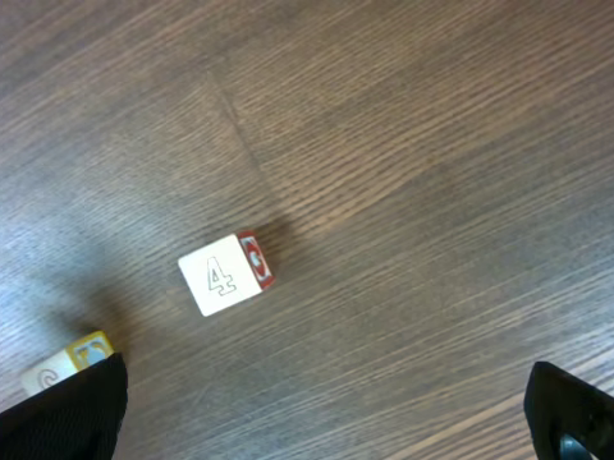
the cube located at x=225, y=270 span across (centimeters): 3.7
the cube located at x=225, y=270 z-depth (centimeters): 18.7
